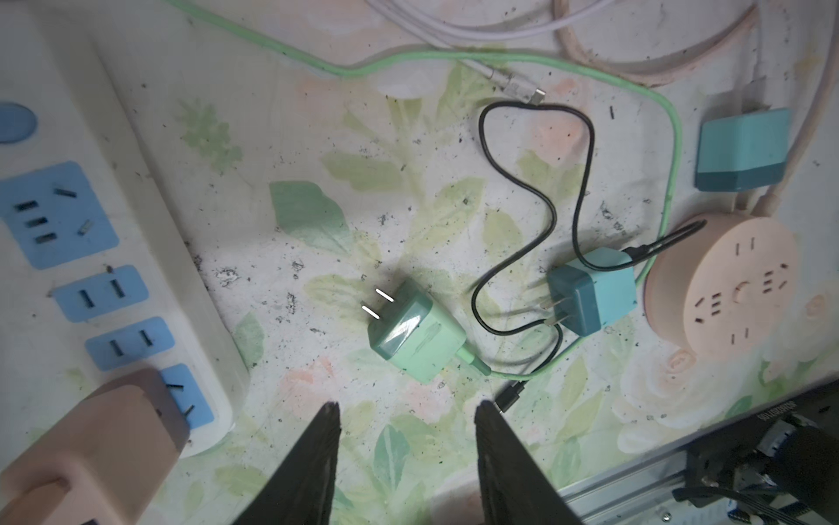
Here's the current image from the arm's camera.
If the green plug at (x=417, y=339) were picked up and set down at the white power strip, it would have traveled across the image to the left.
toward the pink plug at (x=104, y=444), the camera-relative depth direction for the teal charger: closer
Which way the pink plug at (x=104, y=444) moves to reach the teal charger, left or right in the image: right.
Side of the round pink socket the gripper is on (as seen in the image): left
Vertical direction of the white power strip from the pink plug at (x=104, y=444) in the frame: up
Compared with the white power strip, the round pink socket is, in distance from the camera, farther.
